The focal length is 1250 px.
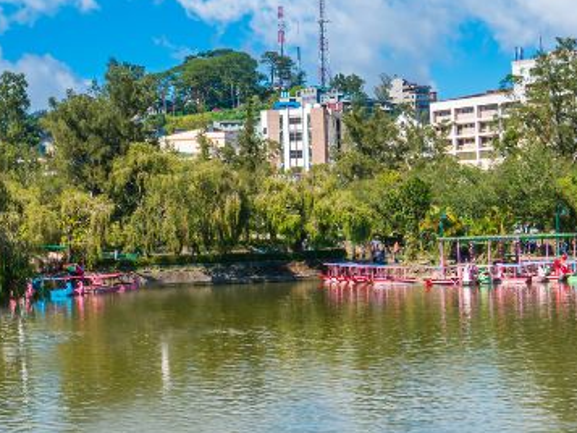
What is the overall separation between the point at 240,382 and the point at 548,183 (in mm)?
46227

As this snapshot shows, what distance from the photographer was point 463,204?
3080 inches

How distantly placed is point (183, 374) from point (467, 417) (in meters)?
9.39

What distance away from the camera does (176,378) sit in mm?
34506

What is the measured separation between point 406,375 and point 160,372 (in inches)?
264

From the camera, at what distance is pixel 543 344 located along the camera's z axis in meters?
41.7

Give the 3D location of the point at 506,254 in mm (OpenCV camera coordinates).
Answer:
(12445, 2153, 77427)

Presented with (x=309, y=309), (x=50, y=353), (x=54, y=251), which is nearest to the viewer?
(x=50, y=353)

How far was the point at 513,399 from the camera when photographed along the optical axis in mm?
31263

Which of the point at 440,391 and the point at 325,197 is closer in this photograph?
the point at 440,391

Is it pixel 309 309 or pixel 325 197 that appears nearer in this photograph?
pixel 309 309

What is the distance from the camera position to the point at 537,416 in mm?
29242

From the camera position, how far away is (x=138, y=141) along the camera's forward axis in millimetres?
74913

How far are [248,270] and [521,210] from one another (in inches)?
649

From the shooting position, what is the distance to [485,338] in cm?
4363

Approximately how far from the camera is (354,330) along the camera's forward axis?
1826 inches

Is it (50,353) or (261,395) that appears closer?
(261,395)

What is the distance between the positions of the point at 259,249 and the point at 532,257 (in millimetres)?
15552

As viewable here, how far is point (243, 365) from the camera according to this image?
3697 centimetres

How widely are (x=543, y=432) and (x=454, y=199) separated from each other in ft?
170

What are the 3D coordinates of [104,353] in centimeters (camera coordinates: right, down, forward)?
(-591, 441, 4007)

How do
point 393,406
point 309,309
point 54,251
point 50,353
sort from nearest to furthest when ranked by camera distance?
1. point 393,406
2. point 50,353
3. point 309,309
4. point 54,251

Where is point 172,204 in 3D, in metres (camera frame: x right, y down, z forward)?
(-6.26, -0.63, 67.30)
